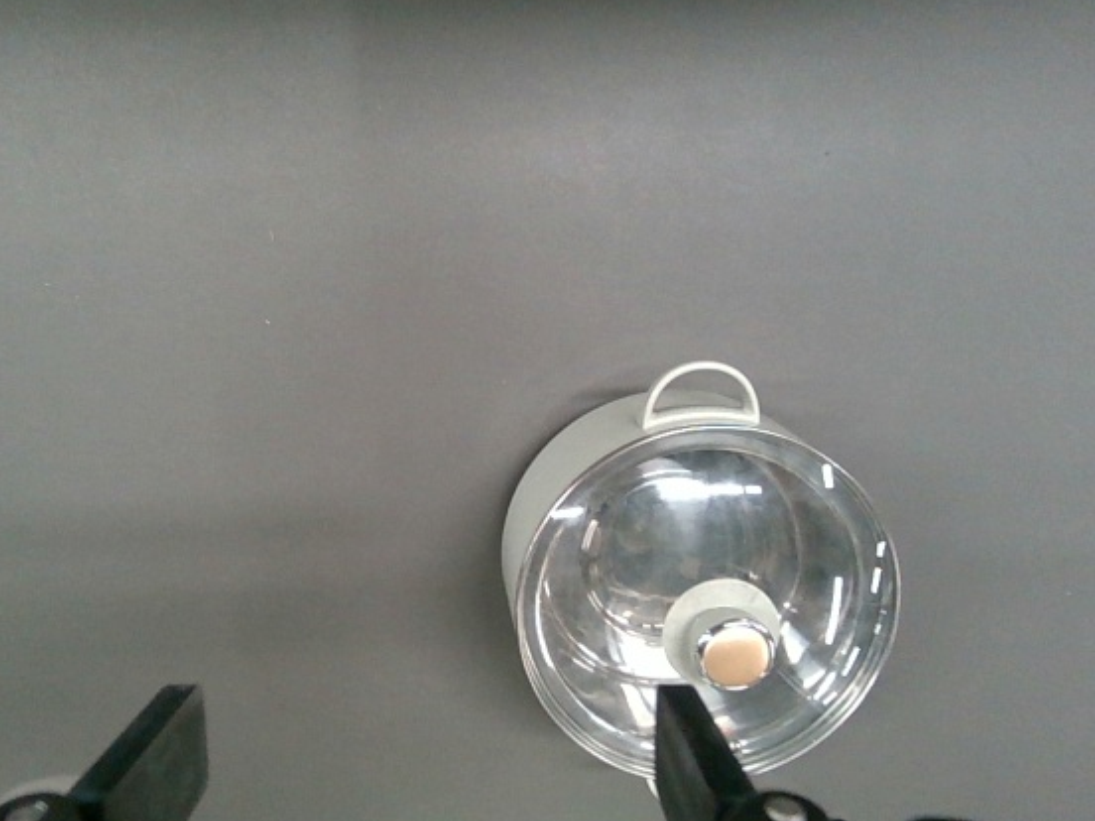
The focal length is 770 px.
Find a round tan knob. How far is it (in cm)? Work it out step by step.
Location: (734, 651)
Edges: (699, 654), (772, 654)
Span in pixels = 772 − 699 = 73 px
Real span ≈ 4.2 cm
Distance from the camera = focal length × real span ÷ span in pixels = 770 × 4.2 ÷ 73 = 44.3 cm
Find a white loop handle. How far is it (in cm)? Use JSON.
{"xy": [695, 413], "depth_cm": 46.8}
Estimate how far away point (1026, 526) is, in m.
0.61
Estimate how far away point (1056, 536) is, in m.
0.61
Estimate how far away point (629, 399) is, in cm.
54.5
